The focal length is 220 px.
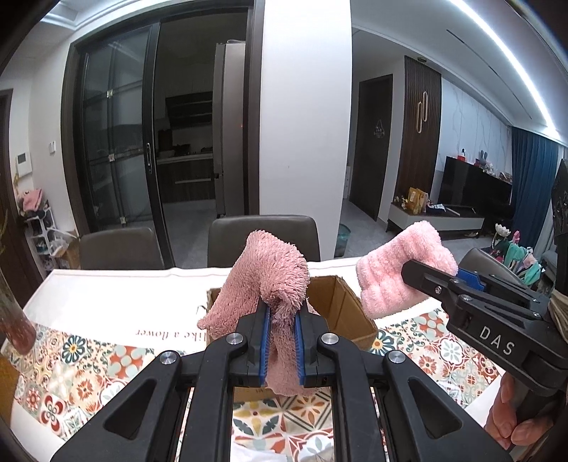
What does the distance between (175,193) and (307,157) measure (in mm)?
2541

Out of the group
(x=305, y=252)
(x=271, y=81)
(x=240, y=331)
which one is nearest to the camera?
(x=240, y=331)

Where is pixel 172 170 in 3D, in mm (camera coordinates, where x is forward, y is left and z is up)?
(2915, 1668, 1084)

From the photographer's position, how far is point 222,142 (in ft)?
4.567

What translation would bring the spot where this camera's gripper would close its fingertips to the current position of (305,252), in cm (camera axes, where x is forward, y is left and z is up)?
(60.0, -8.1, 0.0)

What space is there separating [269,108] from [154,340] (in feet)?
4.182

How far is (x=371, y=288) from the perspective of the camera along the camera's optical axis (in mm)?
152

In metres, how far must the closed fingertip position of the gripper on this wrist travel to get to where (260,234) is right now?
0.045

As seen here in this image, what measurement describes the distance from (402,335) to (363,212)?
3011 millimetres

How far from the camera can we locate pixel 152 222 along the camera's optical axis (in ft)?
4.796

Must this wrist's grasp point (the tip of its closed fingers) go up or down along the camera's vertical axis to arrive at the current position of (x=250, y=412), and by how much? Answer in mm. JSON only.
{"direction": "down", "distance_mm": 248}

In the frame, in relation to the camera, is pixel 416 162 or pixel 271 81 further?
pixel 416 162

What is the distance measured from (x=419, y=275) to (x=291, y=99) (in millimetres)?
1328

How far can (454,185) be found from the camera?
226.7cm

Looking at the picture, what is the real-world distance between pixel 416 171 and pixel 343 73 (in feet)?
5.853

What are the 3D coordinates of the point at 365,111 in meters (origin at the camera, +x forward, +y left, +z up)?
(2.790, -1.304, 2.032)

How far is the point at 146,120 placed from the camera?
1.071m

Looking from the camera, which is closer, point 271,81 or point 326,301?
point 326,301

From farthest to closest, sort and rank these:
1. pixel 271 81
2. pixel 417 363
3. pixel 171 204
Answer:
pixel 171 204, pixel 271 81, pixel 417 363

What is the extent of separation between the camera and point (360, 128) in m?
3.023

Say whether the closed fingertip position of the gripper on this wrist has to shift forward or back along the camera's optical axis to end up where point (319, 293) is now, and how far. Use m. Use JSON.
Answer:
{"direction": "forward", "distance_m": 0.261}

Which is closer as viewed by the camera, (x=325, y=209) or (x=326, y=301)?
(x=326, y=301)

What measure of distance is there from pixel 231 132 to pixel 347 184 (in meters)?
2.645

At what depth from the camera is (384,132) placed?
2446 millimetres

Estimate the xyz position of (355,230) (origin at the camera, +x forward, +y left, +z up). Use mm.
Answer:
(2614, -922, 145)

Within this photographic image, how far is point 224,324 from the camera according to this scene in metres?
0.111

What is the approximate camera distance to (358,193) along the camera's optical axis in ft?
10.931
